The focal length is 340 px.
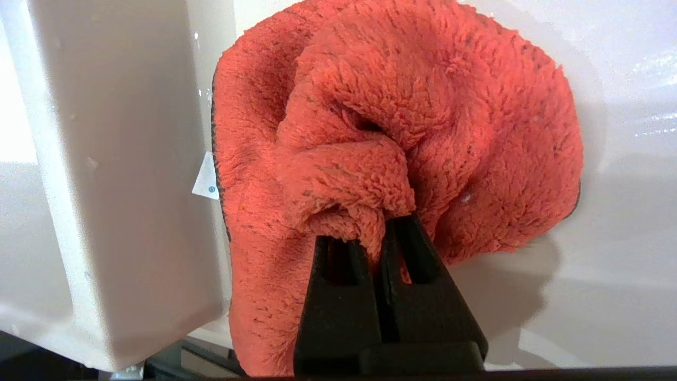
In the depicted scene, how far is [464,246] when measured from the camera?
0.120 metres

